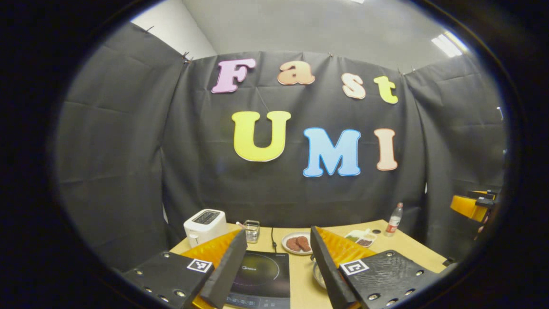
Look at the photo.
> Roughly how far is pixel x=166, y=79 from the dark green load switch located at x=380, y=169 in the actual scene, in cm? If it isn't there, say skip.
skip
> At which pixel can you see a toaster, and how far away, in cm? If it isn't there, say skip.
x=205, y=225, 51.8 cm
